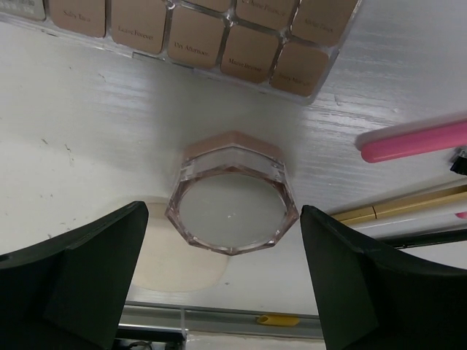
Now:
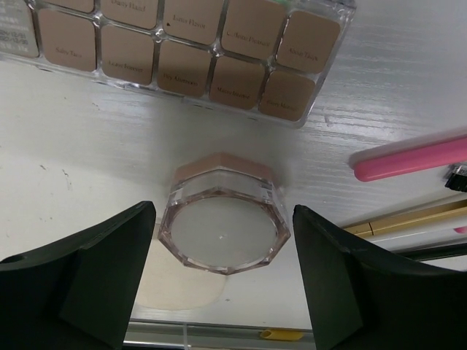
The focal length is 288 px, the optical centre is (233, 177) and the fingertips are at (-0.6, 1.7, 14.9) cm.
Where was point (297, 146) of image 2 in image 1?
[305, 125]
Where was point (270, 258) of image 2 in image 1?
[275, 240]
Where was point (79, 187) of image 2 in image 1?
[81, 164]
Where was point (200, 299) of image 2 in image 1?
[200, 281]
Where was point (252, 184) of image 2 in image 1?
[263, 162]
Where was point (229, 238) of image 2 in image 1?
[237, 217]
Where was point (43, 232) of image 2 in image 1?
[43, 211]
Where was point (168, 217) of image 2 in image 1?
[178, 194]
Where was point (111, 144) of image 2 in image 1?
[116, 119]
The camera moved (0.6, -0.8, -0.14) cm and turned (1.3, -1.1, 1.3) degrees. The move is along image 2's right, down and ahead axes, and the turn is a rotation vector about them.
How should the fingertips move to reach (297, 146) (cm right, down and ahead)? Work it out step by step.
Match in image 1: (305, 125)
Lens distortion: small
Corrected for the turn = (305, 125) rotated by (-1.3, 1.1, -1.3) degrees = (309, 130)
Shift in y = 130 − 146 = -16 px
Pixels from centre = 130 − 177 = -47 px
Depth = (focal length × move down − pixels from centre × move ahead) ÷ shift = (288 × (-0.8) − (-47) × (-0.14)) ÷ (-16) = (-230.4 − 6.58) ÷ (-16) = -236.98 ÷ (-16) = 14.8 cm
Right of the camera = (x − centre x) × depth ÷ focal length = (297 − 233) × 14.8 ÷ 288 = 3.3 cm
Down from the camera = (y − centre y) × depth ÷ focal length = (146 − 177) × 14.8 ÷ 288 = -1.6 cm
From the fingertips = (right, down, depth) − fingertips = (3.3, -1.6, 14.8) − (-0.6, 1.7, 14.9) = (3.9, -3.3, -0.1) cm
Between the fingers? no
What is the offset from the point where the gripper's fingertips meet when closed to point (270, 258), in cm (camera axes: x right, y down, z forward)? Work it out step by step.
Match in image 1: (275, 240)
Lens distortion: small
Corrected for the turn = (275, 240) rotated by (-1.3, 1.1, -1.3) degrees = (282, 246)
Shift in x = 282 − 270 = 12 px
Pixels from centre = 282 − 233 = 49 px
Depth = (focal length × move right − pixels from centre × move ahead) ÷ shift = (288 × 0.6 − 49 × (-0.14)) ÷ 12 = (172.8 − (-6.86)) ÷ 12 = 179.66 ÷ 12 = 15.0 cm
Right of the camera = (x − centre x) × depth ÷ focal length = (270 − 233) × 15.0 ÷ 288 = 1.9 cm
Down from the camera = (y − centre y) × depth ÷ focal length = (258 − 177) × 15.0 ÷ 288 = 4.2 cm
From the fingertips = (right, down, depth) − fingertips = (1.9, 4.2, 15.0) − (-0.6, 1.7, 14.9) = (2.5, 2.5, 0.1) cm
Between the fingers? maybe
